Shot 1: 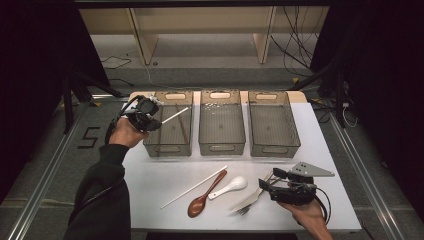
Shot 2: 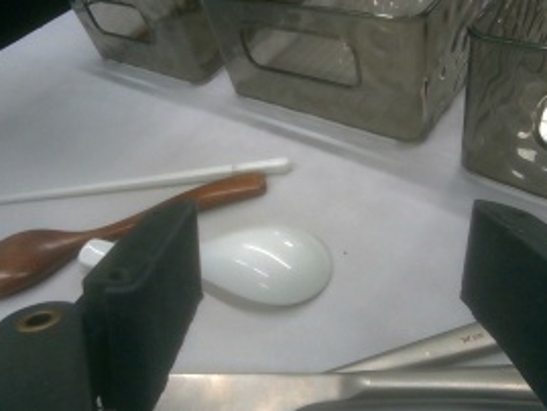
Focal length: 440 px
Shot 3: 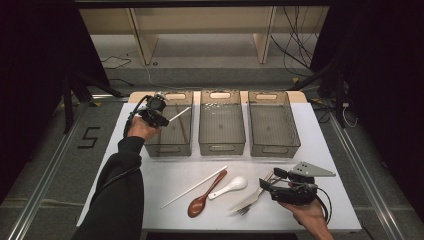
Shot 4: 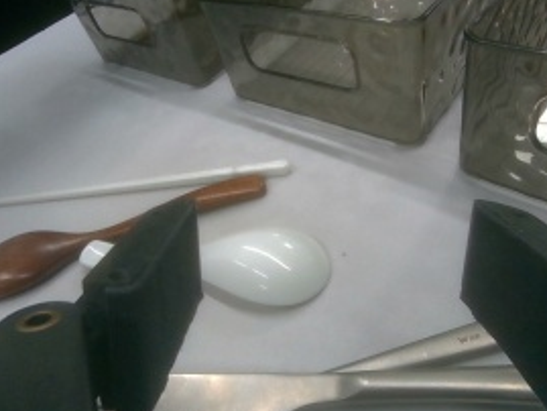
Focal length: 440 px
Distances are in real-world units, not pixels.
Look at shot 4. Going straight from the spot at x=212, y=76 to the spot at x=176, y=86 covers 3 cm.
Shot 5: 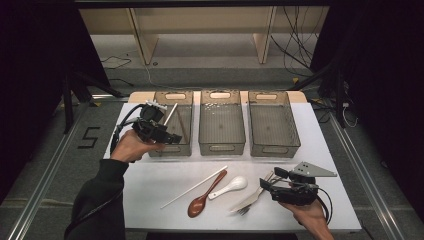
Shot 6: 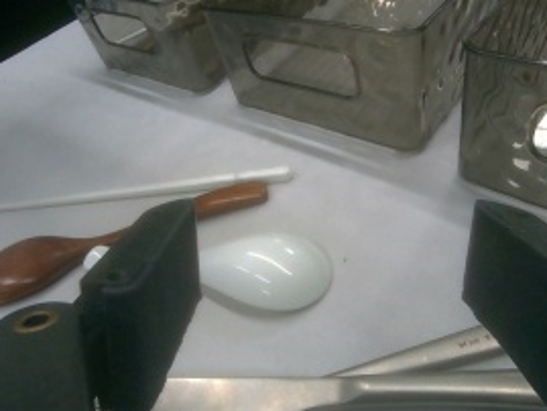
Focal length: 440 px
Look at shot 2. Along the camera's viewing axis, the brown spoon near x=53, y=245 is 25 cm out.
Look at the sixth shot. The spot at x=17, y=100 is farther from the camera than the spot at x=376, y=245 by 21 cm.
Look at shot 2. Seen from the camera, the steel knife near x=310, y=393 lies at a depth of 16 cm.
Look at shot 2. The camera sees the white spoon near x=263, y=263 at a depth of 22 cm.
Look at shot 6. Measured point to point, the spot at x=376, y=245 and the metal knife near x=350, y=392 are 8 cm apart.
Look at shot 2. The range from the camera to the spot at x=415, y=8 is 34 cm.
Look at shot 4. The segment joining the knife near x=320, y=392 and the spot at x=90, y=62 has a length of 39 cm.
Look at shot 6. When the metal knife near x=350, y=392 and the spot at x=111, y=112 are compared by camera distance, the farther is the spot at x=111, y=112.
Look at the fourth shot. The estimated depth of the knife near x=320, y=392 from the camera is 16 cm.
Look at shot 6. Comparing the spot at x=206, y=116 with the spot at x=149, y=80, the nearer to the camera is the spot at x=206, y=116.
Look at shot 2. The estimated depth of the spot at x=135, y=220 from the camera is 26 cm.
